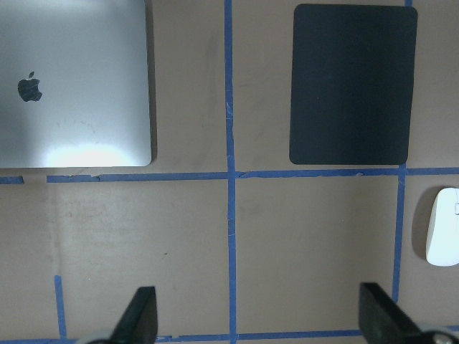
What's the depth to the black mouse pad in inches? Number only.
17.2
